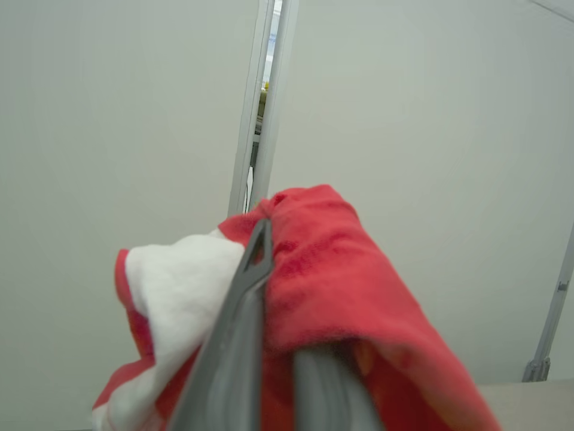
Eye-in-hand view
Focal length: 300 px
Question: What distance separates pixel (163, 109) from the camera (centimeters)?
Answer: About 54.7 cm from the camera.

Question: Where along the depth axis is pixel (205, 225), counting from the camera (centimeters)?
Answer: 60.5 cm.

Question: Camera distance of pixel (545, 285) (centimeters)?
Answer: 98.6 cm.

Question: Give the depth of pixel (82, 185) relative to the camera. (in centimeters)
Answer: It's 52.5 cm away.

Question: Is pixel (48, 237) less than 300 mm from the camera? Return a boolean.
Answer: false

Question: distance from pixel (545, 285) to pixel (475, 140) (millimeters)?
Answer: Best guess: 616 mm.

